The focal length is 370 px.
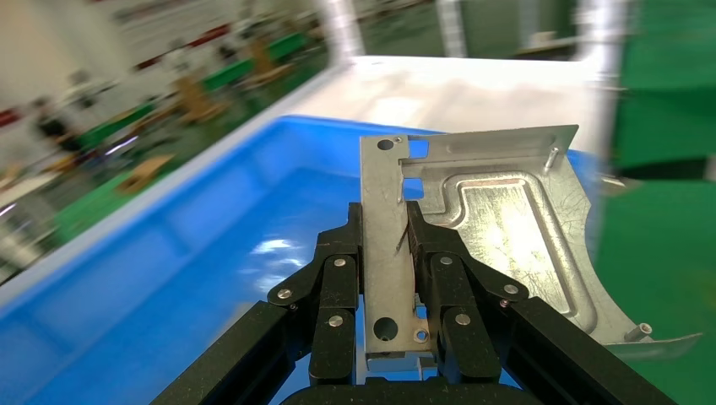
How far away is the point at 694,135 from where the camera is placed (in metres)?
1.012

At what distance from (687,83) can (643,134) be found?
162 millimetres

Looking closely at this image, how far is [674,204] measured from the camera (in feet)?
2.097

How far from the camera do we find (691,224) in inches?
23.41

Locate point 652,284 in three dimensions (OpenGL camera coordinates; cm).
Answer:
(42.8, -11.3, -53.1)

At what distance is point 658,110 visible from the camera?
3.347ft

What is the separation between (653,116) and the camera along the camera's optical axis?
1.033m

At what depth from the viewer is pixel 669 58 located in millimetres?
1082

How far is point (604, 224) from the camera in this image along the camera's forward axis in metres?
0.645

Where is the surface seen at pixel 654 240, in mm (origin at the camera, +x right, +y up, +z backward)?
(481, -54, -591)

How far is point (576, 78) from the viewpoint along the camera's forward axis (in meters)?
0.528

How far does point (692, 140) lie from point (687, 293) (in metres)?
0.767

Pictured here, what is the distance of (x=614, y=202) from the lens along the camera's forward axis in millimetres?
684

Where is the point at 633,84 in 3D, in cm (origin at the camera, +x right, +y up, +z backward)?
(77.4, 34.6, -102.6)

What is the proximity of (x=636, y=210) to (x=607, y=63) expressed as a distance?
30.1 cm
